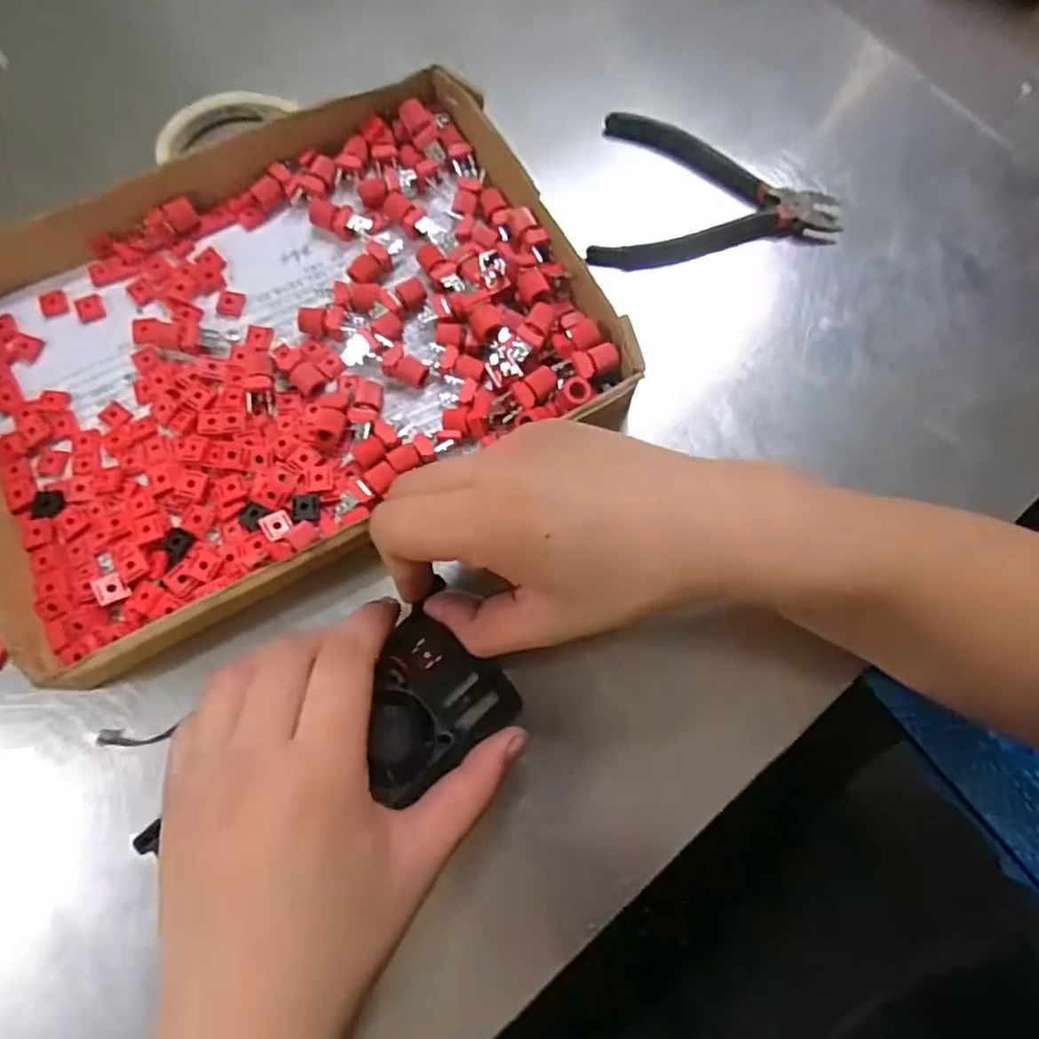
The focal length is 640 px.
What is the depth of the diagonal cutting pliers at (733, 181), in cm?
38.7
